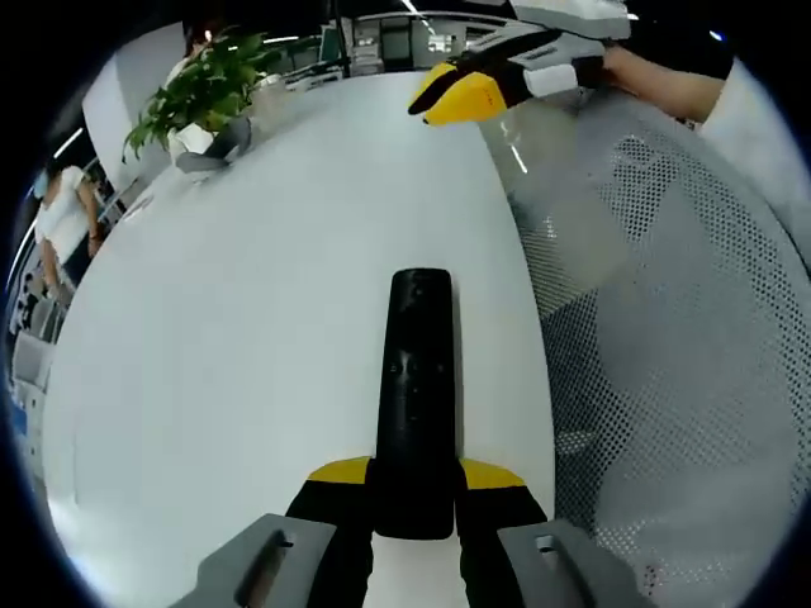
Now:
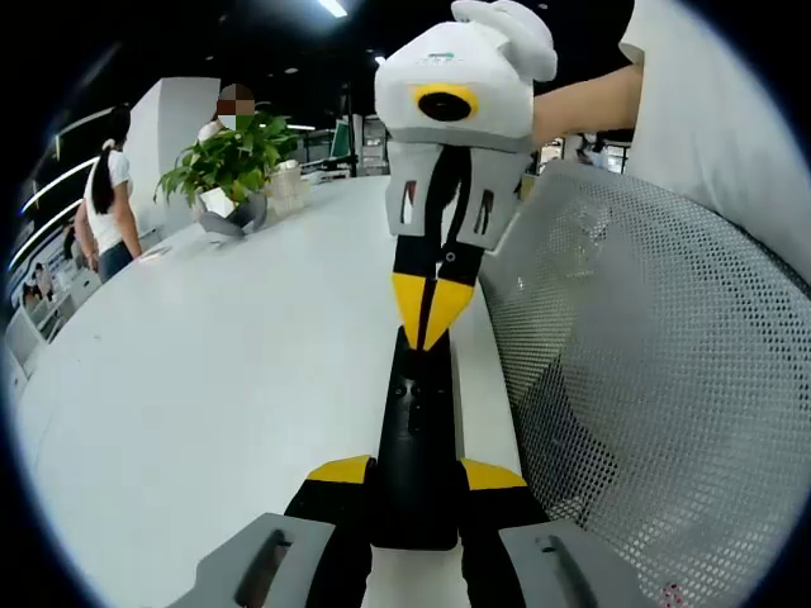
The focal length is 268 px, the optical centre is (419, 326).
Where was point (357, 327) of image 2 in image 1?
[371, 272]
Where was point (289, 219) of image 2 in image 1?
[278, 135]
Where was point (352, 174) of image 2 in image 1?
[345, 74]
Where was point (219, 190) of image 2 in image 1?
[194, 125]
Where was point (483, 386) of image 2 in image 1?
[517, 351]
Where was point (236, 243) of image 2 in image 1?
[220, 175]
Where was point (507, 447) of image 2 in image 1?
[538, 426]
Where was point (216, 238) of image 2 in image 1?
[196, 177]
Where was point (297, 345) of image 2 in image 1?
[303, 302]
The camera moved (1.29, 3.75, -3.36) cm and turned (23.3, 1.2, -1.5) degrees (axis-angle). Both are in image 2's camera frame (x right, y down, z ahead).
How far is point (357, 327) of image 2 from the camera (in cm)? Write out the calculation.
In image 1: (371, 272)
Lens distortion: small
With the camera's turn undone = (371, 272) rotated by (-23.3, -1.2, 1.5) degrees = (365, 381)
Disparity in y = 381 − 327 = 54 px
Pixels from centre = 381 − 326 = 55 px
Depth = (focal length × move down − pixels from centre × move ahead) / disparity = (268 × 3.75 − 55 × (-3.36)) / 54 = (1005 − (-184.8)) / 54 = 1189.8 / 54 = 22.0 cm
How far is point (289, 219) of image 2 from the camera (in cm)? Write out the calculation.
In image 1: (278, 135)
Lens distortion: too large to triangulate
Depth ≈ 56.0 cm
